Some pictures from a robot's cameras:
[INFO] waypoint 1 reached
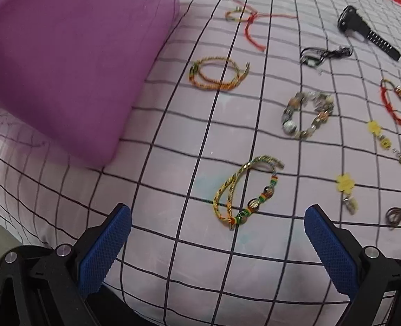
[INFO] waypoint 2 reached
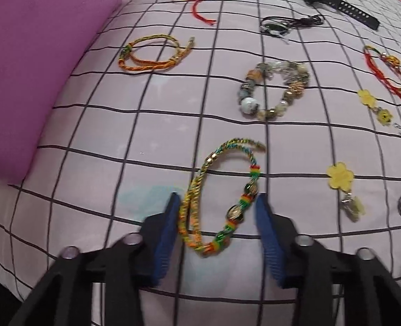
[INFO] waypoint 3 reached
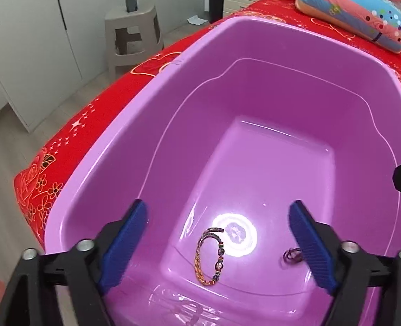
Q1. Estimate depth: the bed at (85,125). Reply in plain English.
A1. That's 392 millimetres.

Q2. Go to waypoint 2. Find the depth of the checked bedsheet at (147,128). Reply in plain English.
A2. 145 millimetres or so.

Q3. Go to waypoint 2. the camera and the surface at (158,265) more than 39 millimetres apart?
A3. Yes.

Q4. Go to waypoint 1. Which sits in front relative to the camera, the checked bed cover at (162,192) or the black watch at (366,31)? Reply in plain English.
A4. The closer one is the checked bed cover.

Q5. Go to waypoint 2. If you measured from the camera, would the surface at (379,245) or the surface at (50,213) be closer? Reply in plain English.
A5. The surface at (379,245) sits closer.

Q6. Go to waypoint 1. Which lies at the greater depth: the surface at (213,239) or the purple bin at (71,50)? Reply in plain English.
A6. Probably the surface at (213,239).

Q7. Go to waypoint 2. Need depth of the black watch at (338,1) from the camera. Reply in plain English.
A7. The camera is 214 millimetres from the black watch at (338,1).

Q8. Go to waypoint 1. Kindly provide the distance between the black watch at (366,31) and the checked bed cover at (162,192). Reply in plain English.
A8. roughly 416 millimetres

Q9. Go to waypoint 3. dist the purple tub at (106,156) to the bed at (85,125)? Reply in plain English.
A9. Straight line: 327 millimetres.

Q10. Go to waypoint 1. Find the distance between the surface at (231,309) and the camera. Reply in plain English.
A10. I'd say 156 millimetres.

